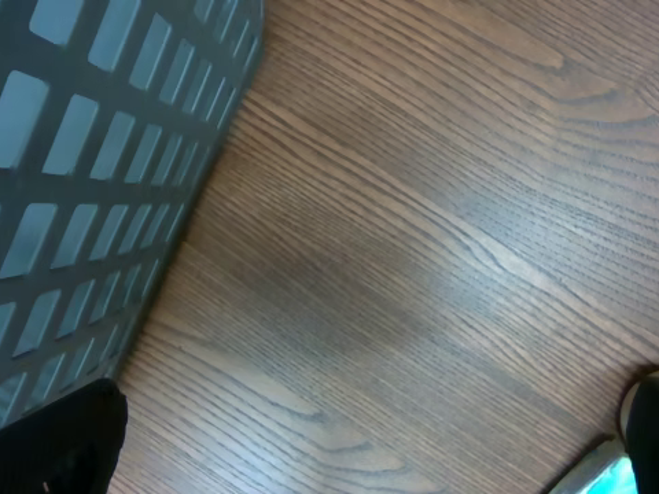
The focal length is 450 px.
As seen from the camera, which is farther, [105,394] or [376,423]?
[376,423]

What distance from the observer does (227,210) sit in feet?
1.017

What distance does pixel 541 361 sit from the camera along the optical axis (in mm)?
284

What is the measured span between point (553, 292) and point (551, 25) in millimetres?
172

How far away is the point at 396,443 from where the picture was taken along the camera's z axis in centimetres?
30.1

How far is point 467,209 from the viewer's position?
0.939 feet

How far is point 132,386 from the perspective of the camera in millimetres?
327

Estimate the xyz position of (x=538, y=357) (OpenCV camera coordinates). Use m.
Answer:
(0.138, 0.073, 0.284)

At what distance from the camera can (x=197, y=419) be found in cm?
32.2

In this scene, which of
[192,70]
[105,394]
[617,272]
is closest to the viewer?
[105,394]

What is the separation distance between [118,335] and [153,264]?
0.046 metres

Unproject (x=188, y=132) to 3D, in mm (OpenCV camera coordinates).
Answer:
(-69, -57, 226)

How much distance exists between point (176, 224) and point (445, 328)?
0.600ft

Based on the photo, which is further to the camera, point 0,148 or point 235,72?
point 235,72

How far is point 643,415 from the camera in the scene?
85 mm

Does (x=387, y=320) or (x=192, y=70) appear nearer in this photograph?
(x=192, y=70)

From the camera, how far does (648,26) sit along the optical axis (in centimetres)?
26.4

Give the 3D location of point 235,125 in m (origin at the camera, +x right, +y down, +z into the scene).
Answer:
(-0.063, -0.082, 0.306)

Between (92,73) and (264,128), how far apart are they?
0.169m

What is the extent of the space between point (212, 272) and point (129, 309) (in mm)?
63

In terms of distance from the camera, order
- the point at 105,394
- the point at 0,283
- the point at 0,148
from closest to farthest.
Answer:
the point at 105,394
the point at 0,148
the point at 0,283

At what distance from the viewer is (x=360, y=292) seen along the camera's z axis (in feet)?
0.983

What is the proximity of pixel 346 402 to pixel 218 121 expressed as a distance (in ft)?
0.653
